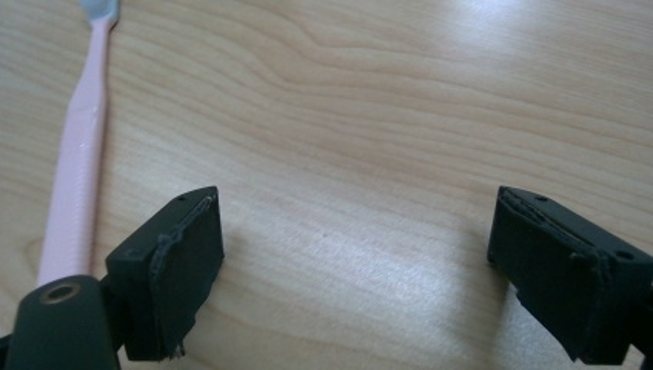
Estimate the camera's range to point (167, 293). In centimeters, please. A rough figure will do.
It's about 6 cm away.
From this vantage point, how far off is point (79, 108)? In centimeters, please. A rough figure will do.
12 cm.
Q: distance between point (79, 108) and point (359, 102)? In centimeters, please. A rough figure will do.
~10 cm
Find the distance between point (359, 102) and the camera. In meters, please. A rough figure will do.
Maybe 0.13 m.
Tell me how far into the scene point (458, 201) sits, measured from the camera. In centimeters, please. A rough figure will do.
11 cm or so.
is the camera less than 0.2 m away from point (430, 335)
yes
